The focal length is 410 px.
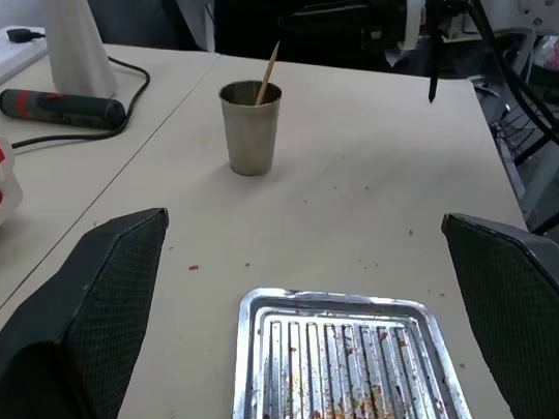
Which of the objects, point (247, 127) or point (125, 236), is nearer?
point (125, 236)

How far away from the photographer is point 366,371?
26.3 cm

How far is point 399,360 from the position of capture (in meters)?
0.270

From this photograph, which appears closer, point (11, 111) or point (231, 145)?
point (231, 145)

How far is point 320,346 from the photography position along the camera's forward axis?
0.275m

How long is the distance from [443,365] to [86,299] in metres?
0.262

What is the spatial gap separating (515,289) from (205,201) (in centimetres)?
34.3

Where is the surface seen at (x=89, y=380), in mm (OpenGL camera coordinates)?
(-30, -27, -62)

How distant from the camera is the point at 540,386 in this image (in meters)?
0.067

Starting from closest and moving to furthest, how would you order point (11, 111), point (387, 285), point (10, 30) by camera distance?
point (387, 285)
point (11, 111)
point (10, 30)

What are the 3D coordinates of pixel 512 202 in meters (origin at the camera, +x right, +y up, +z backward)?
(0.239, 0.008, -0.414)

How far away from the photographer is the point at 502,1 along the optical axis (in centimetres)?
32.2

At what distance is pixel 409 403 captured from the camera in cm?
24.9

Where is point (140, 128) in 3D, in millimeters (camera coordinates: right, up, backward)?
(-177, 102, -502)

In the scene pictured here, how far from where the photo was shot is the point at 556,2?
0.308 m

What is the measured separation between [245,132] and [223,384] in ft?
0.750

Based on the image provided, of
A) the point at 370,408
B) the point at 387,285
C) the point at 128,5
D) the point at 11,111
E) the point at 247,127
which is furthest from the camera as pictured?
the point at 128,5

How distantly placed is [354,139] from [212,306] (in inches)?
11.51

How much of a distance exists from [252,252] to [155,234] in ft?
0.831

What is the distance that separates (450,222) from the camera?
0.331ft

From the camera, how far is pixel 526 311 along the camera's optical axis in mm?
71

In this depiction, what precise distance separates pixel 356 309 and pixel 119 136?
1.166ft

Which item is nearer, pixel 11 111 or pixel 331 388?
pixel 331 388
